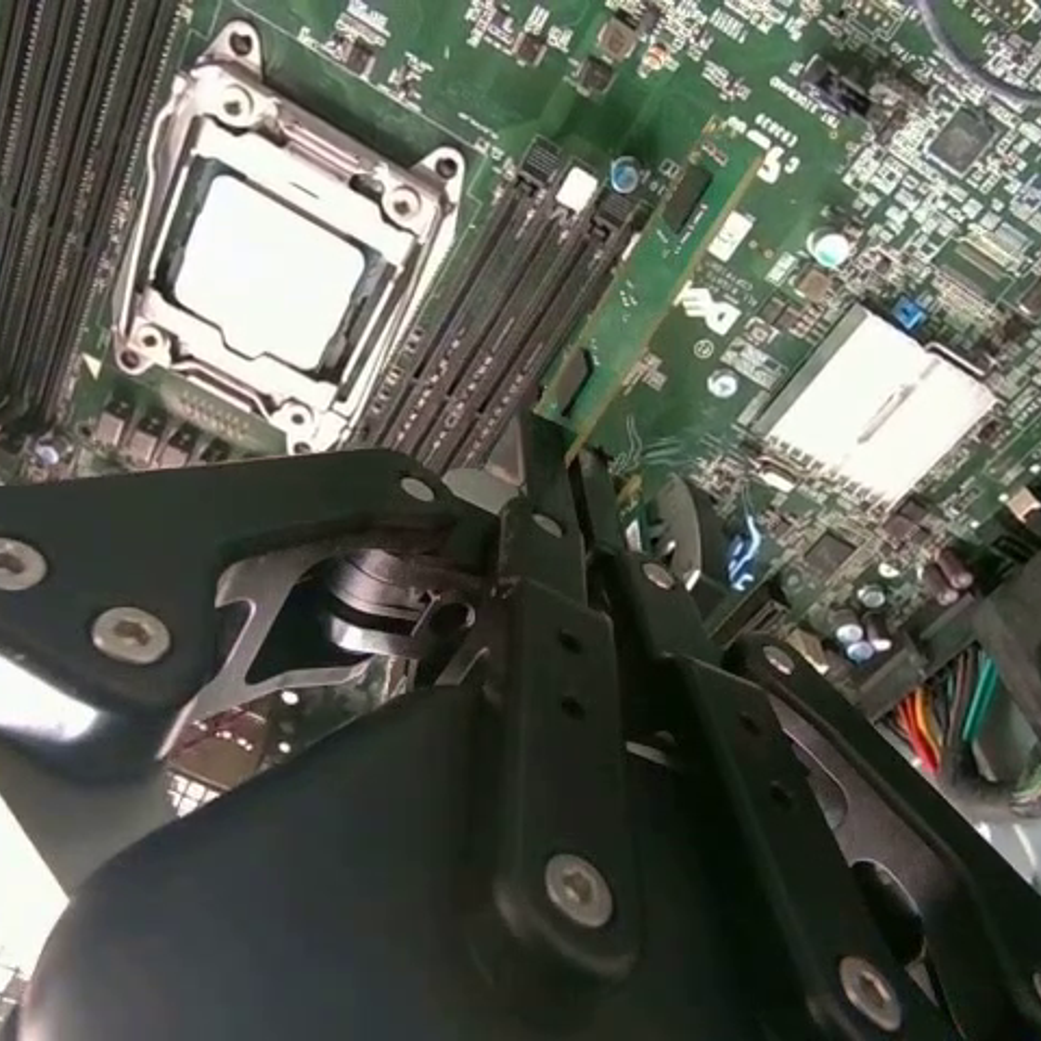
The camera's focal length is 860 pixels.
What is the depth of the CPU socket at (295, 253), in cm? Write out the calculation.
Actual size ≈ 7.6 cm
Opposite edges: (147, 178), (414, 314)
Size in pixels = √((414 - 147)² + (314 - 178)²) = 300 px
Distance from the camera = focal length × actual size / size in pixels = 860 × 7.6 / 300 = 21.8 cm
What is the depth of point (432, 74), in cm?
20.4
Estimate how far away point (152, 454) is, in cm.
26.6
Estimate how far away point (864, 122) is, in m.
0.200
